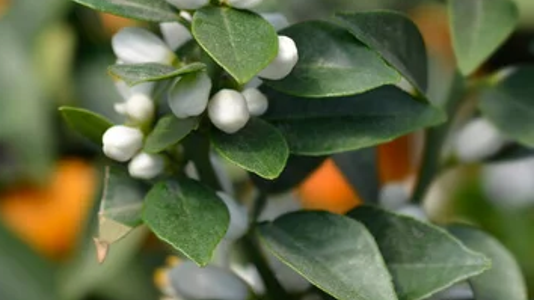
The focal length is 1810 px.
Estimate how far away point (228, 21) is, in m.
0.395
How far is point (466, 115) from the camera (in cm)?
49.9
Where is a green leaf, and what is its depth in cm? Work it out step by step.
Position in the image: (349, 119)
Edge pixels: (273, 124), (442, 113)
Size in pixels = √((442 − 273)² + (124 − 113)²) = 169 px
Actual size ≈ 4.0 cm
Distance from the camera = focal length × actual size / size in pixels = 1810 × 4.0 / 169 = 42.8 cm
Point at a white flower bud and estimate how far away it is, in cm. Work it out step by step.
Position in the image: (141, 47)
Edge pixels: (112, 39), (174, 56)
Size in pixels = √((174 − 112)² + (56 − 39)²) = 64 px
Actual size ≈ 1.5 cm
Distance from the camera = focal length × actual size / size in pixels = 1810 × 1.5 / 64 = 42.4 cm
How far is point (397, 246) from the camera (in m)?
0.418
